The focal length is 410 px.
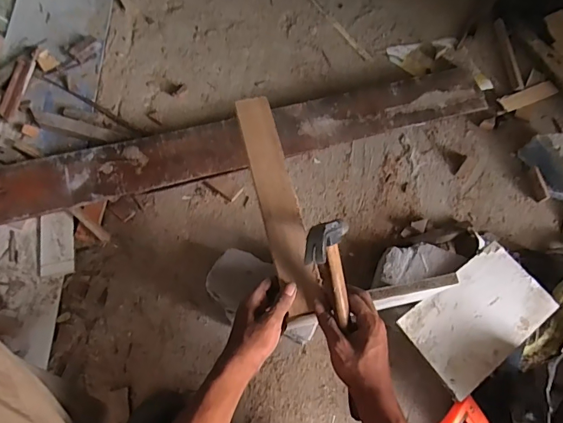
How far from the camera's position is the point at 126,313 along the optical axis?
73.1 centimetres

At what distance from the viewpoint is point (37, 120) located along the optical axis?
0.841m

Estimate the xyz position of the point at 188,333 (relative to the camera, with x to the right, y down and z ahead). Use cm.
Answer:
(-16.5, 21.5, 73.0)

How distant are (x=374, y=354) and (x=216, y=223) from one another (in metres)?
0.435

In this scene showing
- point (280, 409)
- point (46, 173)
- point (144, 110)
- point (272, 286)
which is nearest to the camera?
point (272, 286)

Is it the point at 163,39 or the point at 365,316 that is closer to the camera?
the point at 365,316

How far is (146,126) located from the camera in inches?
34.97

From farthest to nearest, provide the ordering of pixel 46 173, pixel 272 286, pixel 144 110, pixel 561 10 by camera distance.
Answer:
pixel 561 10
pixel 144 110
pixel 46 173
pixel 272 286

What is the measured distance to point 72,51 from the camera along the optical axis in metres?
0.932

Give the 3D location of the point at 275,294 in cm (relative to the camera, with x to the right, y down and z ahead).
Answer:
(-0.8, 10.9, 54.5)

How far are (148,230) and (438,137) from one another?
2.155ft

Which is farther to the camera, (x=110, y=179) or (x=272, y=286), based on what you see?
(x=110, y=179)

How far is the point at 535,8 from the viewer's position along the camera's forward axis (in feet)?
3.428

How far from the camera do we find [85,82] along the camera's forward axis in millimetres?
916

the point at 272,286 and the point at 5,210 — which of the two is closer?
the point at 272,286

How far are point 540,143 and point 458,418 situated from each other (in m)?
0.582

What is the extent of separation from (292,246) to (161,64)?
2.076 feet

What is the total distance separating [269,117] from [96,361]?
19.56 inches

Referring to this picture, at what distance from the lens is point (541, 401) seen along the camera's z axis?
22.56 inches

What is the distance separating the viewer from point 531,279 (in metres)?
0.717

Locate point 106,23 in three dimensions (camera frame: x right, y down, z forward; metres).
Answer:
(-0.421, -0.454, 0.996)

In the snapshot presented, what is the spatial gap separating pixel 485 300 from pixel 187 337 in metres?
0.519

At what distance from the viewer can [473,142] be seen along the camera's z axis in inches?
36.57
